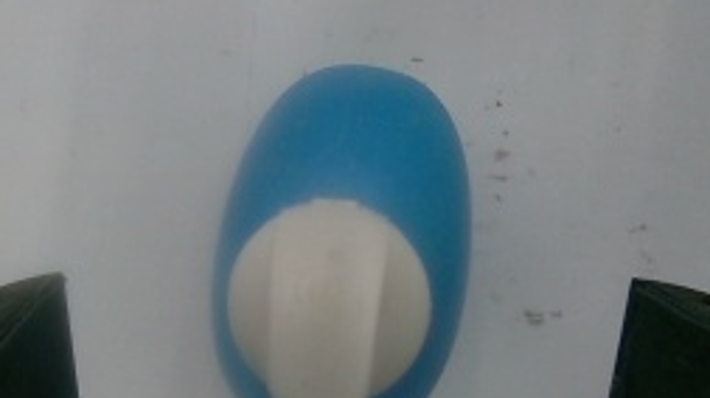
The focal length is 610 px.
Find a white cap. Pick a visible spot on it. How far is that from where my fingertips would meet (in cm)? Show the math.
Where the fingertips would meet: at (330, 298), depth ≈ 11.4 cm
White cap: at (329, 292), depth ≈ 8.8 cm
Ahead = object depth - fingertip depth = 8.8 - 11.4 = -2.6 cm
Right of the fingertips ≈ -0.2 cm
Down from the fingertips ≈ -0.2 cm
Total distance = sqrt(ahead^2 + right^2 + down^2) = sqrt((-2.6)^2 + (-0.2)^2 + (-0.2)^2) = 2.6 cm
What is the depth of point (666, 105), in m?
0.261
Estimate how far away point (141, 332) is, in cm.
29.8
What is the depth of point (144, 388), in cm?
30.0
